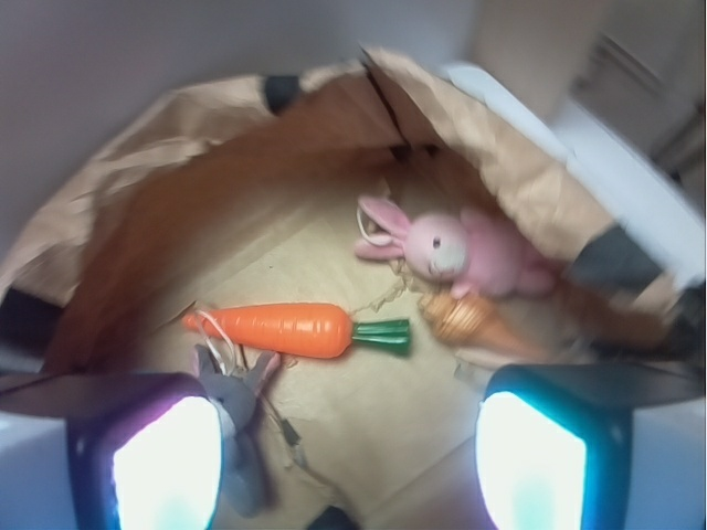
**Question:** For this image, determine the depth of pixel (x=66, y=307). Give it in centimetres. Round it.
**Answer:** Pixel (x=66, y=307) sits about 15cm away.

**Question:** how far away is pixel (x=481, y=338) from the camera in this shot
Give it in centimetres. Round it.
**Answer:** It's 18cm away.

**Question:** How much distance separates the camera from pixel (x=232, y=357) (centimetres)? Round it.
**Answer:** It's 21cm away.

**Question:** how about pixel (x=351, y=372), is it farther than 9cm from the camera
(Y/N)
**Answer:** Y

